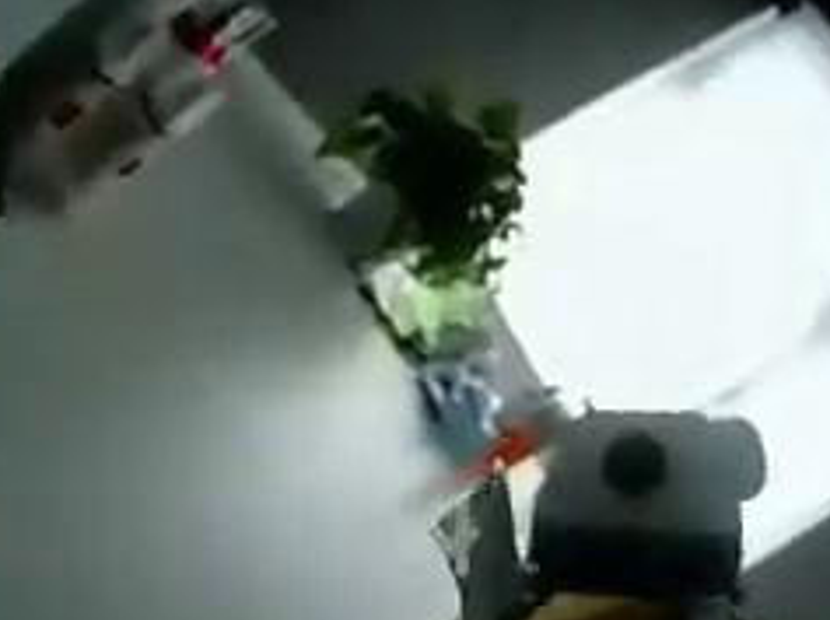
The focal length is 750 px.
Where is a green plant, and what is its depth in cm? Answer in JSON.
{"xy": [450, 169], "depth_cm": 122.3}
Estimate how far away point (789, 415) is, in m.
2.460
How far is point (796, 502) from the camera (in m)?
2.417
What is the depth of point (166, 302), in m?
0.460
